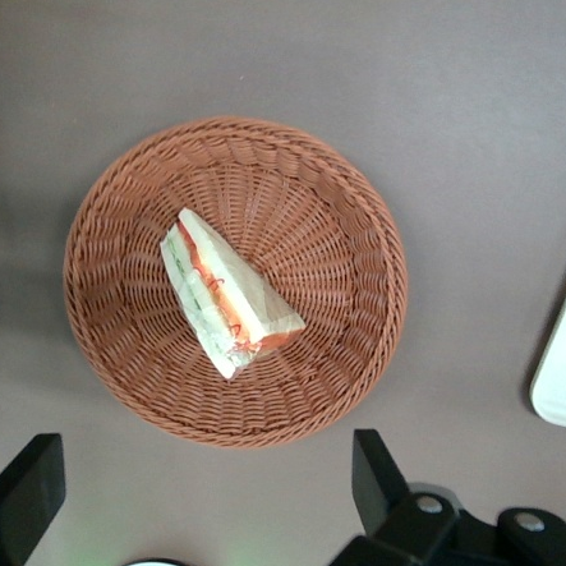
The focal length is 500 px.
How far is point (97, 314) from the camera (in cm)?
45.0
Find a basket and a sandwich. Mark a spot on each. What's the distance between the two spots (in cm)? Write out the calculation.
Basket: pixel (331, 217), depth ~ 44.5 cm
Sandwich: pixel (229, 297), depth ~ 37.2 cm
Gap across the image ~ 10.9 cm
Depth gap = 44.5 - 37.2 = 7.3 cm
Total distance = sqrt(gap across the image**2 + depth gap**2) = sqrt(10.9**2 + 7.3**2) = 13.1 cm
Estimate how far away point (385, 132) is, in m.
0.43
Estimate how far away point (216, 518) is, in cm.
54.7
